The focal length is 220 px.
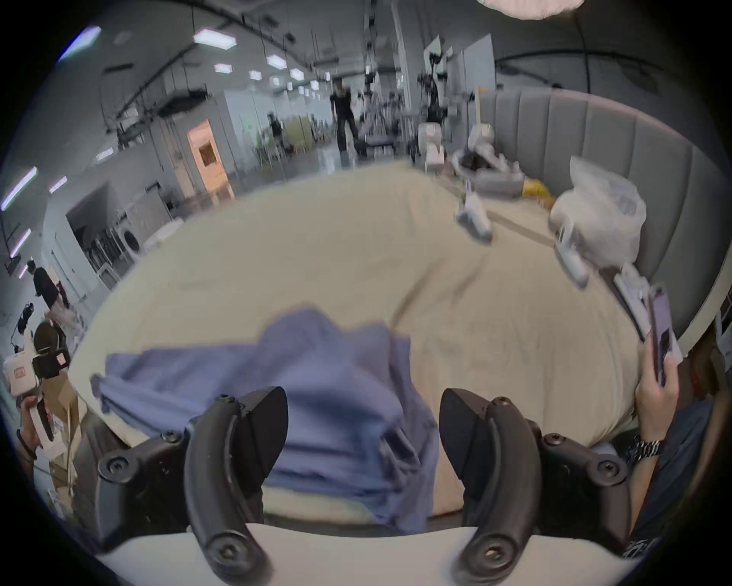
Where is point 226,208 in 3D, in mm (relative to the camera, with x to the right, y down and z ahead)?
(-668, -404, 844)

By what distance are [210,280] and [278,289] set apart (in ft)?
0.68

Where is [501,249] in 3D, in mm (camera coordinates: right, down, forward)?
(238, -77, 330)

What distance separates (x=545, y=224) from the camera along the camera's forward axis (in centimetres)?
37.4

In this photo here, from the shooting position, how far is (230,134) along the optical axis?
4524mm

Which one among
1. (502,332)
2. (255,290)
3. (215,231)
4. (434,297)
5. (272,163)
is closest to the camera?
(502,332)

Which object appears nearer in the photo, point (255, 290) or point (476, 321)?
point (476, 321)

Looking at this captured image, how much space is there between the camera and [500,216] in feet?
1.35

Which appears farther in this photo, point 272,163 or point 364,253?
point 272,163

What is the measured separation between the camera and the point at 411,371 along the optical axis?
0.21m

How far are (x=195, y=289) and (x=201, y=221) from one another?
68.6 cm

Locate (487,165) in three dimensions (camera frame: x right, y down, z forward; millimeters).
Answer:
(417, -441, 585)

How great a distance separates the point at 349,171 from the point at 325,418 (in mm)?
932

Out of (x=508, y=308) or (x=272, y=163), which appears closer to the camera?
(x=508, y=308)

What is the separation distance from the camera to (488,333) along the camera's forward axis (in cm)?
22.8

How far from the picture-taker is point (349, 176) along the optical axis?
2.579 ft

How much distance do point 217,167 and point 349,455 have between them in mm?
8021

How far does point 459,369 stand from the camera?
20.6 cm

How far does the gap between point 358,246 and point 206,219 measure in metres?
0.89

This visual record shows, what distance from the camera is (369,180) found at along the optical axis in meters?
0.69

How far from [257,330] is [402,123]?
14.596ft

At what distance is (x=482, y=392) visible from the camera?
0.599ft

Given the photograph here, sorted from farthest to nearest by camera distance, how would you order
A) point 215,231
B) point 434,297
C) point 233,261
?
1. point 215,231
2. point 233,261
3. point 434,297
